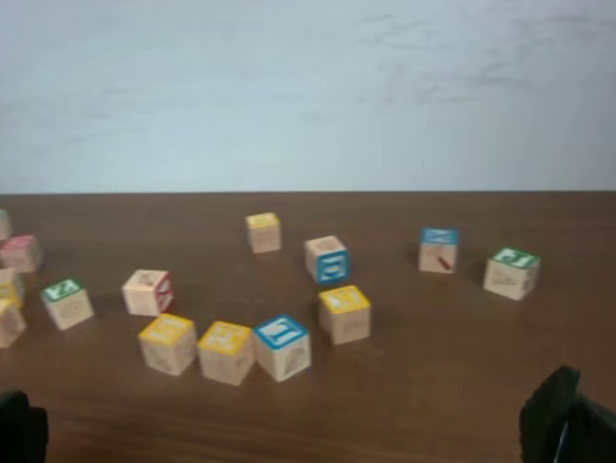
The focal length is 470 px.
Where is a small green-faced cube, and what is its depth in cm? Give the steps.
Position in the image: (66, 299)
Opposite edges: (58, 283), (77, 322)
Size in the image = sqrt((77 - 58)**2 + (322 - 283)**2) = 43 px
Real size ~ 3.9 cm
Depth = focal length * real size / size in the image = 470 * 3.9 / 43 = 42.6 cm
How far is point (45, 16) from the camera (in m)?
0.589
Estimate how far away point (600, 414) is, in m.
0.077
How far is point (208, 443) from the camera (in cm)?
29.6
